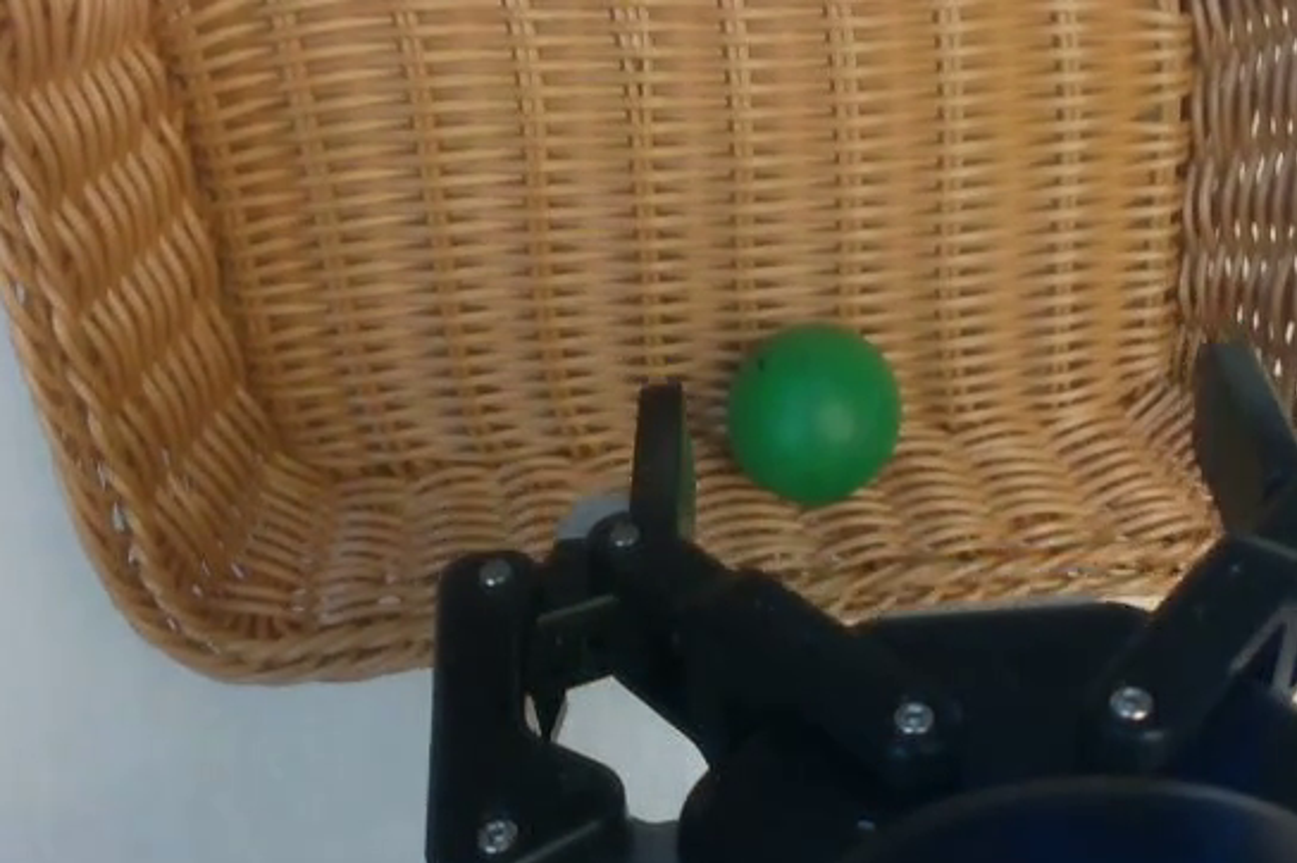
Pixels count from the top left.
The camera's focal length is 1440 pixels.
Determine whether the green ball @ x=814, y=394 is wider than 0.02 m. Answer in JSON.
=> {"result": true}
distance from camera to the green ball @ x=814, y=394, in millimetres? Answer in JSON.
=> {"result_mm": 356}
